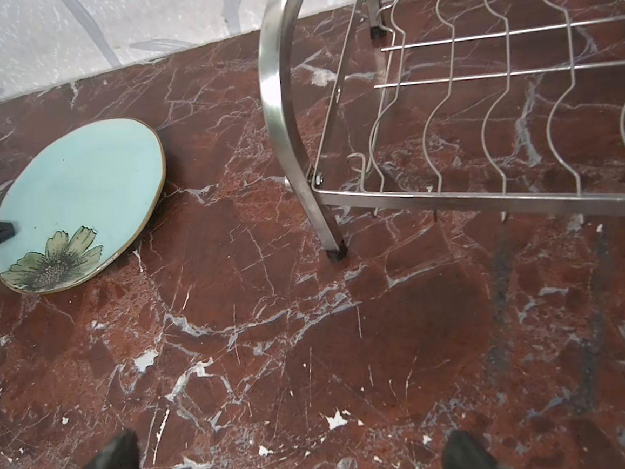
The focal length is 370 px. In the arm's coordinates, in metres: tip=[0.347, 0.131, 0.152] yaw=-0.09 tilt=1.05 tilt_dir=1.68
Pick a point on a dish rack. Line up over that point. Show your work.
Dish rack: pixel (611, 21)
Spot straight below the gripper: (368, 463)
Error right in the picture ~ 0.227 m
Error up in the picture ~ 0.276 m
Picture right, in the arm's axes = (cos(yaw), sin(yaw)) = (cos(-0.09), sin(-0.09)) = (0.996, -0.090)
Picture up, in the arm's axes = (-sin(yaw), cos(yaw)) = (0.090, 0.996)
Move = error right * picture right + error up * picture up = 0.227 * (0.996, -0.090) + 0.276 * (0.090, 0.996) = (0.251, 0.254) m
Goal = tip + move = (0.347, 0.131) + (0.251, 0.254) = (0.598, 0.385) m
Distance to move = sqrt(0.251**2 + 0.254**2) = 0.357 m
Already lined up (within 0.02 m)? 0.357 >= 0.02, so no
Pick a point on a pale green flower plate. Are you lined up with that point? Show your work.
Pale green flower plate: pixel (79, 203)
Spot straight below the gripper: (368, 463)
Error right in the picture ~ -0.276 m
Error up in the picture ~ 0.233 m
Picture right, in the arm's axes = (cos(yaw), sin(yaw)) = (cos(-0.09), sin(-0.09)) = (0.996, -0.090)
Picture up, in the arm's axes = (-sin(yaw), cos(yaw)) = (0.090, 0.996)
Move = error right * picture right + error up * picture up = -0.276 * (0.996, -0.090) + 0.233 * (0.090, 0.996) = (-0.254, 0.257) m
Goal = tip + move = (0.347, 0.131) + (-0.254, 0.257) = (0.093, 0.388) m
Distance to move = sqrt((-0.254)**2 + 0.257**2) = 0.361 m
Lined up (within 0.02 m)? 0.361 >= 0.02, so no
